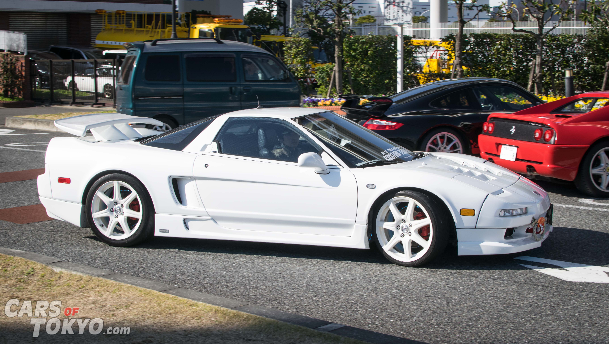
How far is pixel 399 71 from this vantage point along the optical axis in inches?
505

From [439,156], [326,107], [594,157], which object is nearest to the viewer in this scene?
[439,156]

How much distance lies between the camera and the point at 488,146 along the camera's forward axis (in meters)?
7.54

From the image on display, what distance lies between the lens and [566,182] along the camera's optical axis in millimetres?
6965

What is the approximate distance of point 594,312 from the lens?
3.61m

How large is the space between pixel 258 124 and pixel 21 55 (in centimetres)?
1907

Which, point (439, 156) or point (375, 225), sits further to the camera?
point (439, 156)

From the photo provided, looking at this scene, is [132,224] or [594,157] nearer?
[132,224]

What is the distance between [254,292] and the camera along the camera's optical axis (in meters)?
4.00

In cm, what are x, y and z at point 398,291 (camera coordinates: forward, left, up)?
(398, -66, -84)

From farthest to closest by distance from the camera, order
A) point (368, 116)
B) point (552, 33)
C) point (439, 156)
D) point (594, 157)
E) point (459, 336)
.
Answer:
point (552, 33) → point (368, 116) → point (594, 157) → point (439, 156) → point (459, 336)

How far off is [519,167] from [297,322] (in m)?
4.68

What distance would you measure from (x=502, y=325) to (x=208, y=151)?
109 inches

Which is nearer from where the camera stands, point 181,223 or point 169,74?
point 181,223

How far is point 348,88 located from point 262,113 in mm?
11070

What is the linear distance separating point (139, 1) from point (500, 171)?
35617 mm

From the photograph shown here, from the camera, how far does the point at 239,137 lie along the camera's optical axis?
16.2 ft

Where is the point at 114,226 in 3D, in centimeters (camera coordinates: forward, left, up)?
(505, 170, -49)

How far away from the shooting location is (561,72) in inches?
631

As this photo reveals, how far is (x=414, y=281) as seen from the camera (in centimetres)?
417

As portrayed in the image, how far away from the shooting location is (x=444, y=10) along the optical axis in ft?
137

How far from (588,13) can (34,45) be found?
31.1m

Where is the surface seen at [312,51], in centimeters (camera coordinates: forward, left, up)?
(1648, -22, 353)
